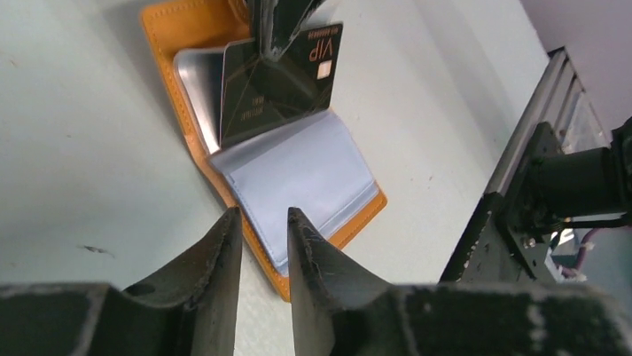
In this picture, how far from the camera is the dark card at (275, 92)? Use centimetres. Around 19.7 cm
In this picture, how far from the camera is the card holder at (198, 21)? Use centimetres. Around 18.0 cm
With a tolerance of 2 cm, is the gripper pointed at the card holder at (198, 21)? Answer yes or no. No
